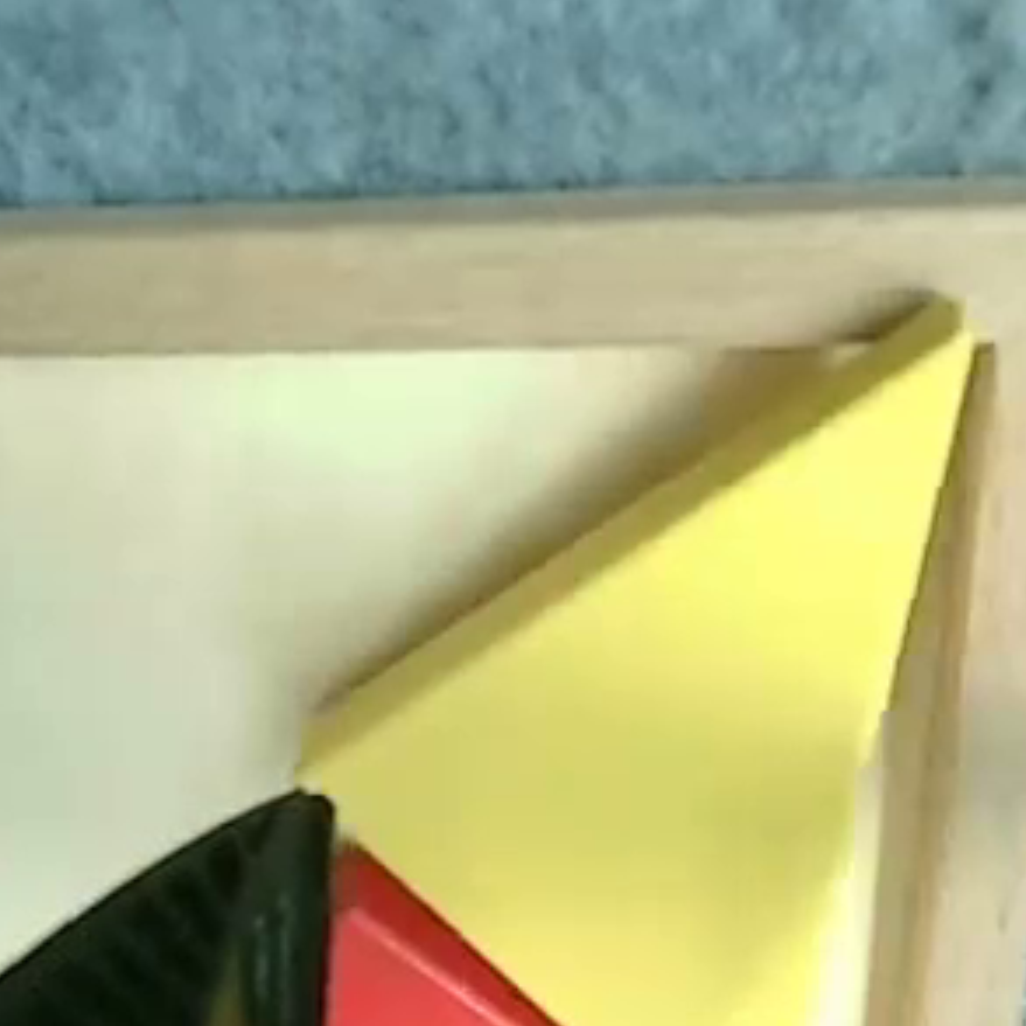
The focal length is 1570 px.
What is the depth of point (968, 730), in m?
0.14
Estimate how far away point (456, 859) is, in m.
0.14
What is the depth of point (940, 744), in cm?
13.8
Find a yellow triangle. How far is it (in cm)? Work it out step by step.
Position in the image: (604, 768)
Opposite edges: (419, 648), (866, 753)
Size in pixels = √((866 − 419)² + (753 − 648)²) = 459 px
True size ≈ 4.0 cm
Distance = focal length × true size / size in pixels = 1570 × 4.0 / 459 = 13.7 cm
